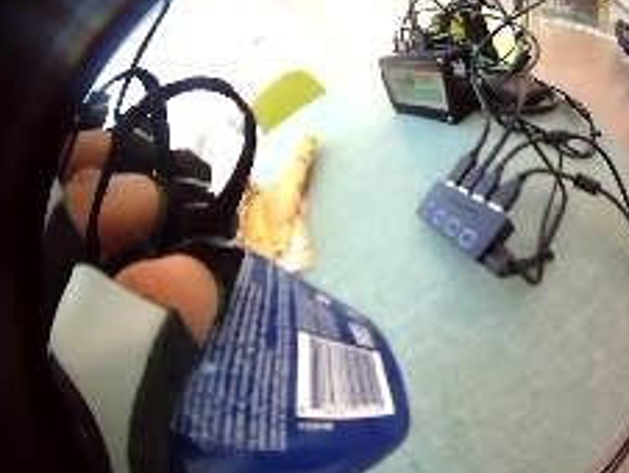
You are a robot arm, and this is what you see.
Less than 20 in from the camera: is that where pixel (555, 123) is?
yes
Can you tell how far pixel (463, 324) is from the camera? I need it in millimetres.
Approximately 137 mm.
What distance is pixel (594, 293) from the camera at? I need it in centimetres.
It's 7.4 cm away.
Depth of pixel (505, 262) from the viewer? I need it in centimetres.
Pixel (505, 262) sits about 10.7 cm away.
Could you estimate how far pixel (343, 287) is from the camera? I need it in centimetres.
Maybe 22.0 cm.
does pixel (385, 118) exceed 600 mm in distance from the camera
no
